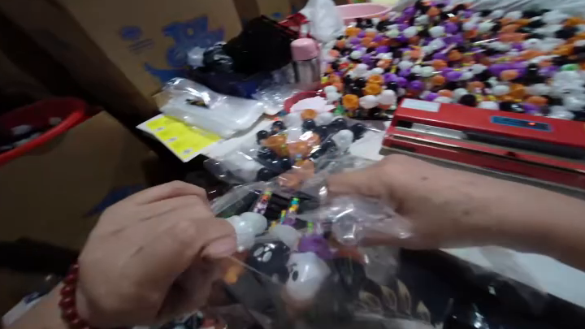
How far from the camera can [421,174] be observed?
0.165 m

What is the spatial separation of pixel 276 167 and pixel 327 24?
76.1 cm

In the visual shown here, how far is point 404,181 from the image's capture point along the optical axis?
16.4 centimetres

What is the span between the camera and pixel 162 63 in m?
0.693

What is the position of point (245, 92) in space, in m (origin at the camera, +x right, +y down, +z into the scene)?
(-0.133, -0.268, 0.691)

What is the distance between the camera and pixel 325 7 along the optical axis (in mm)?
761

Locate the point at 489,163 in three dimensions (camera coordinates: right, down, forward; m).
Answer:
(0.352, -0.003, 0.451)

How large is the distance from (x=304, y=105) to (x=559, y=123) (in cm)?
53.6

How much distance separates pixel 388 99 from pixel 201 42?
24.29 inches

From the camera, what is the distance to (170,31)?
63.2cm

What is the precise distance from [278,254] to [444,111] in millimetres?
471

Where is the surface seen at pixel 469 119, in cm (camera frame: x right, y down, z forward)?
(34.2, -11.5, 46.6)

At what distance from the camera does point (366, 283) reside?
43.9 centimetres

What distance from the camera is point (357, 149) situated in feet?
1.852

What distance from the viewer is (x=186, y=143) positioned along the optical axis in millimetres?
684

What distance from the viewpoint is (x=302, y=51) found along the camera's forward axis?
58.1 centimetres

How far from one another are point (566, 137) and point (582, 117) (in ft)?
0.702
